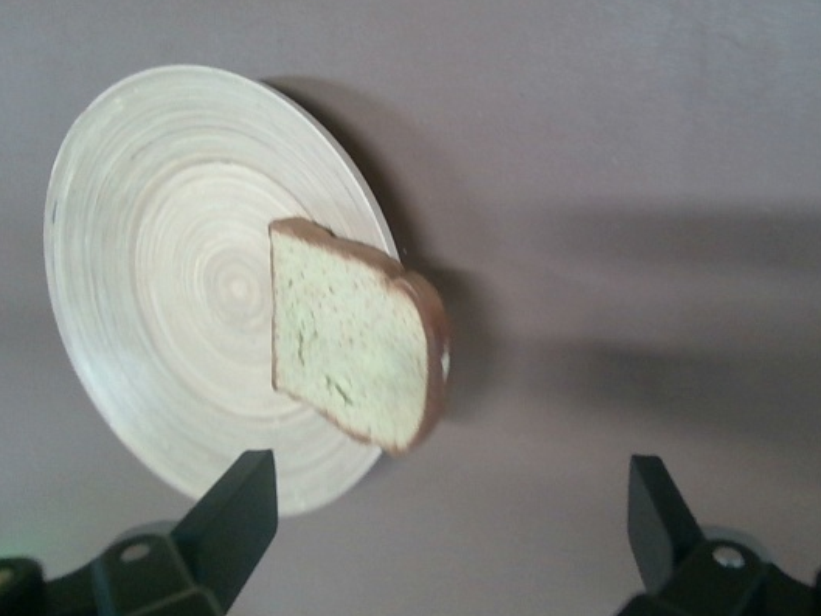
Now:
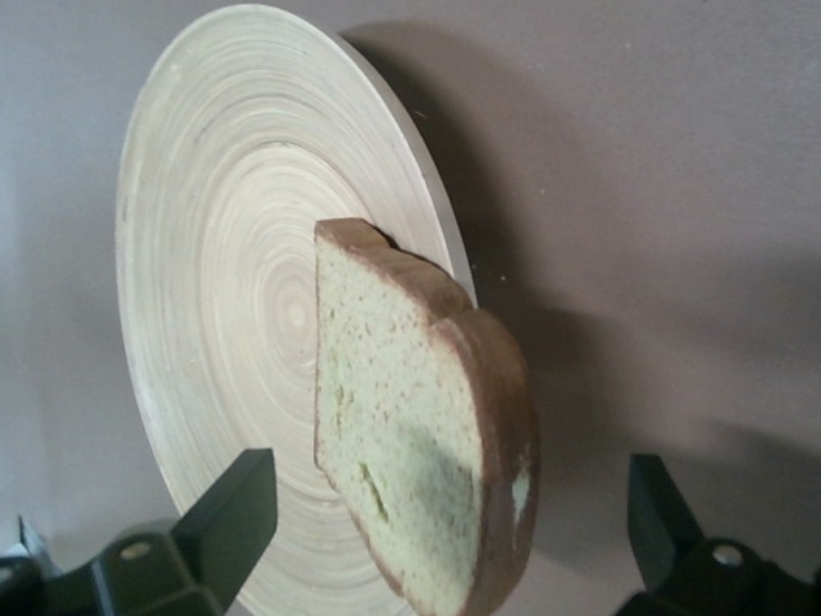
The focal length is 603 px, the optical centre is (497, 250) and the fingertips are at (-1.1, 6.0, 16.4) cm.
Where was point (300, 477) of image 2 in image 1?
[251, 406]
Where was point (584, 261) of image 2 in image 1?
[460, 238]
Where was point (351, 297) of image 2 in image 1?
[313, 270]
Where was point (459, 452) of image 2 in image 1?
[410, 349]
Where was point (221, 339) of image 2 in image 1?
[159, 312]
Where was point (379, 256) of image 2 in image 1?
[335, 243]
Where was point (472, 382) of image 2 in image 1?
[419, 310]
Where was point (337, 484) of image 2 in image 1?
[301, 396]
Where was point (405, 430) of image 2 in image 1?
[368, 345]
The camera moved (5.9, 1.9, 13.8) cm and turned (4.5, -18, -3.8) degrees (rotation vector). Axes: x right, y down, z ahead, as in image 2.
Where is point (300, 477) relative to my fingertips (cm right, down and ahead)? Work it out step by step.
Same point in image 1: (251, 406)
Lens distortion: small
Corrected for the turn = (251, 406) rotated by (-4.5, 18, 3.8) degrees = (439, 434)
Shift in x = 439 − 300 = 139 px
Pixels from centre = 439 − 497 = -58 px
Depth = (focal length × move right − pixels from centre × move ahead) ÷ shift = (603 × 5.9 − (-58) × 13.8) ÷ 139 = (3557.7 − (-800.4)) ÷ 139 = 4358.1 ÷ 139 = 31.4 cm
Right of the camera ≈ -10.4 cm
Down from the camera ≈ 11.9 cm
From the fingertips = (right, down, depth) − fingertips = (-10.4, 11.9, 31.4) − (-1.1, 6.0, 16.4) = (-9.3, 5.9, 15.0) cm
Is that point where the fingertips would close? no
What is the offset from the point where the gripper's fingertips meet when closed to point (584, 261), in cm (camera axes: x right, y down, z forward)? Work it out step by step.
Same point in image 1: (460, 238)
Lens distortion: small
Corrected for the turn = (460, 238) rotated by (-4.5, 18, 3.8) degrees = (652, 290)
Shift in x = 652 − 584 = 68 px
Pixels from centre = 652 − 497 = 155 px
Depth = (focal length × move right − pixels from centre × move ahead) ÷ shift = (603 × 5.9 − 155 × 13.8) ÷ 68 = (3557.7 − 2139) ÷ 68 = 1418.7 ÷ 68 = 20.9 cm
Right of the camera = (x − centre x) × depth ÷ focal length = (584 − 497) × 20.9 ÷ 603 = 3.0 cm
Down from the camera = (y − centre y) × depth ÷ focal length = (261 − 250) × 20.9 ÷ 603 = 0.4 cm
From the fingertips = (right, down, depth) − fingertips = (3.0, 0.4, 20.9) − (-1.1, 6.0, 16.4) = (4.1, -5.6, 4.5) cm
Is that point where the fingertips would close? no
